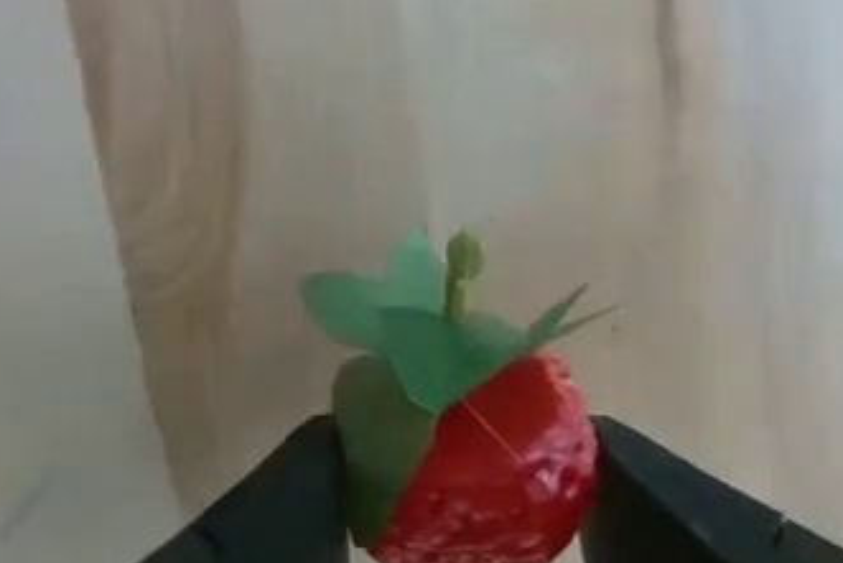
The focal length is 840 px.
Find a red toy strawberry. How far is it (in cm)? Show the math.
Position in the image: (462, 413)
Opposite edges: (341, 431), (573, 385)
Apparent size = √((573 - 341)² + (431 - 385)²) = 237 px
Real size ≈ 2.7 cm
Distance = focal length × real size / apparent size = 840 × 2.7 / 237 = 9.6 cm
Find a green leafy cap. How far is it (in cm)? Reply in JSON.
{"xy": [434, 342], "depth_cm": 9.6}
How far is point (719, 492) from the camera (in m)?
0.083
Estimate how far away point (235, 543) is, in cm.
7.0
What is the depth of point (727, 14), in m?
0.120
